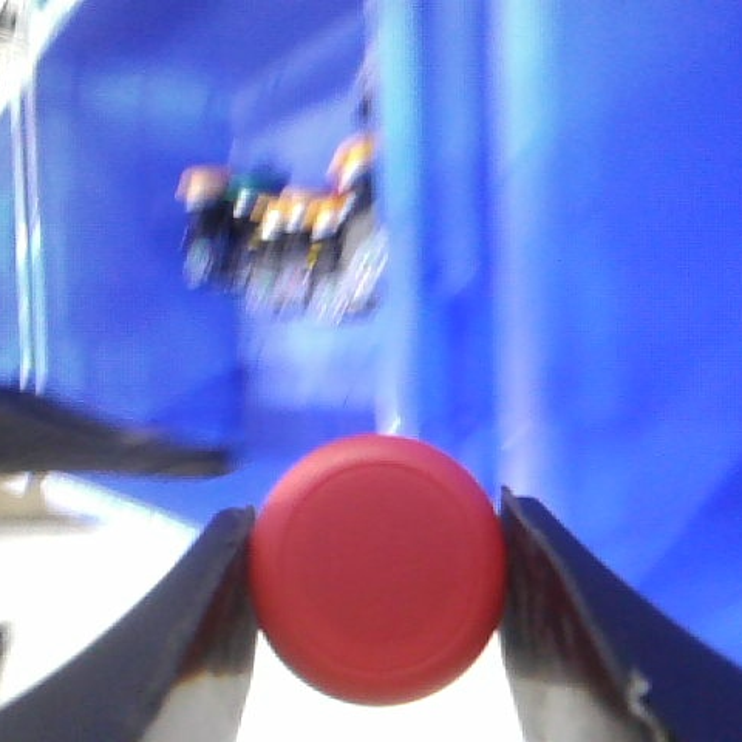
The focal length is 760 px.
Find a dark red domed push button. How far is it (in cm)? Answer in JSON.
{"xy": [379, 552], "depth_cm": 9.7}
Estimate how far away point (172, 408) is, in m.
0.600
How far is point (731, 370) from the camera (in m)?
0.207
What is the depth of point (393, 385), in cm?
21.9
